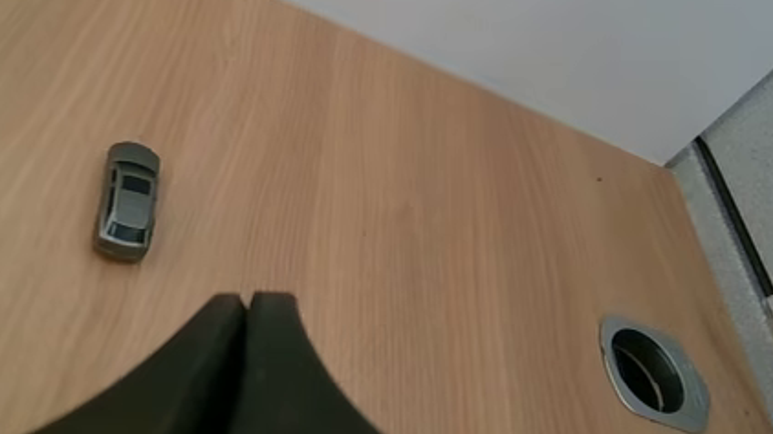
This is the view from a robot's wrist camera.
1. What's the depth to the car at (x=127, y=218), in inches? No need to be exact.
13 in
2. Find the true width of the car at (x=127, y=218). (in inches) No need to be exact.
1 in
